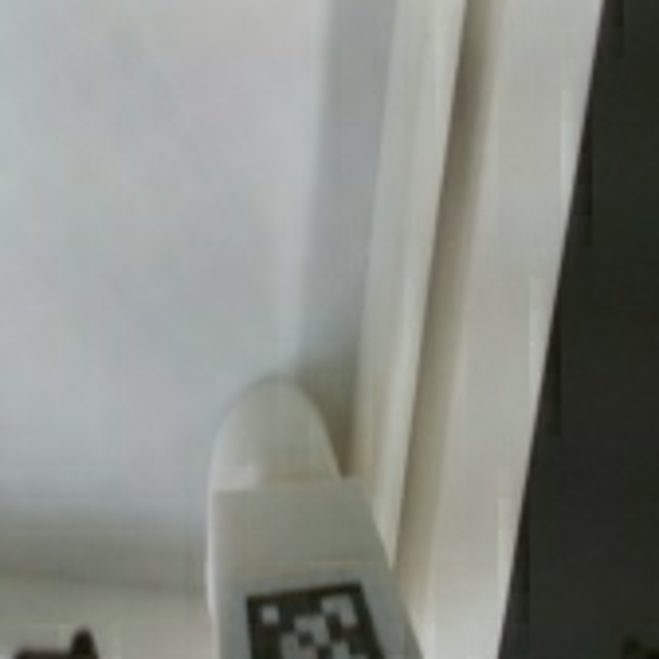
Q: For this image, is the spot at (296, 272) less than 8 cm away from the camera?
A: No.
Q: Any idea how far the spot at (17, 135) is from the spot at (256, 405)? (Unit: cm) Number only.
A: 6.3
Q: Tell me if the spot at (1, 253) is nearer to the camera than 20 cm.
A: Yes.
Q: In the actual world, the spot at (147, 362) is how far from the spot at (535, 609)? (Unit: cm) Number only.
A: 11.8
Q: I'm wondering how far the spot at (296, 272) is from the spot at (504, 409). (Unit: cm) Number only.
A: 5.2
